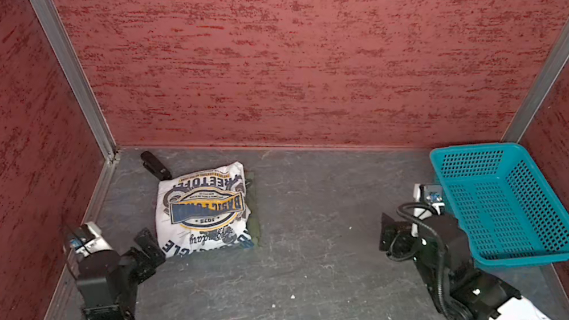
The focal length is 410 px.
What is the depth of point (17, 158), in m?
0.854
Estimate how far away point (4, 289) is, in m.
0.815
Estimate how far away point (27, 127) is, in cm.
88.5
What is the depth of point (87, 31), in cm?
98.1
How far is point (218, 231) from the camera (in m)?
0.975
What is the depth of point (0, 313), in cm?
80.2
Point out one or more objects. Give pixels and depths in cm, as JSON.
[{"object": "teal plastic basket", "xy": [496, 194], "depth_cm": 114.2}, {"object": "white grey-trimmed tank top", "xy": [198, 210], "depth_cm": 99.5}, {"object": "olive green tank top", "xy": [249, 178], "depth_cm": 113.2}, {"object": "small black stapler", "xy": [150, 162], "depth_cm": 116.3}]
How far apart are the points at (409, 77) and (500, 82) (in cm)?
25.1
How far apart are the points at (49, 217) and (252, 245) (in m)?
0.477
